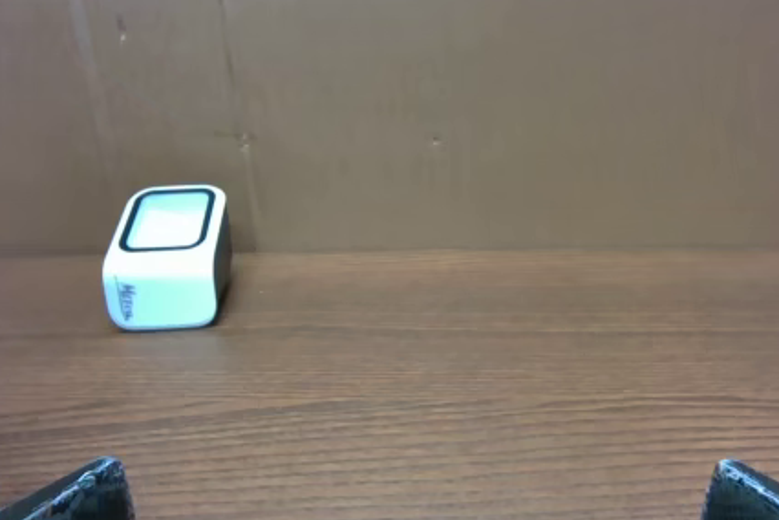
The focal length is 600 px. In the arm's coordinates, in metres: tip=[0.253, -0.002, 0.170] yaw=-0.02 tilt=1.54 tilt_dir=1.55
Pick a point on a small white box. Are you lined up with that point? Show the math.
Small white box: at (169, 257)
Where the gripper would land if it went straight down: below the picture
Error right in the picture ≈ -0.205 m
Error up in the picture ≈ 0.369 m
Picture right, in the arm's axes = (cos(yaw), sin(yaw)) = (cos(-0.02), sin(-0.02)) = (1.000, -0.020)
Picture up, in the arm's axes = (-sin(yaw), cos(yaw)) = (0.020, 1.000)
Move = error right × picture right + error up × picture up = -0.205 × (1.000, -0.020) + 0.369 × (0.020, 1.000) = (-0.198, 0.373) m
Goal = tip + move = (0.253, -0.002) + (-0.198, 0.373) = (0.055, 0.371) m
Distance to move = √((-0.198)² + 0.373²) = 0.422 m
Lined up (within 0.02 m)? 0.422 ≥ 0.02, so no
